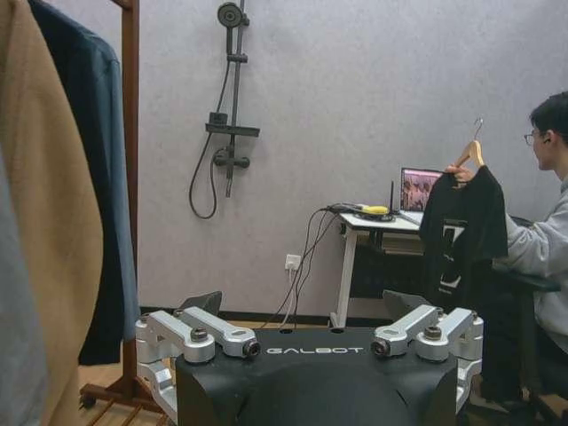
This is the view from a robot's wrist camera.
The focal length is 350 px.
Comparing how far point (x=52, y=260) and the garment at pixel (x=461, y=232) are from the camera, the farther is the garment at pixel (x=461, y=232).
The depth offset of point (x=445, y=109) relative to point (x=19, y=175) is 1.5 m.
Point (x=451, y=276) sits 1.1 m from the camera.
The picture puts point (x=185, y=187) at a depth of 1.9 m.
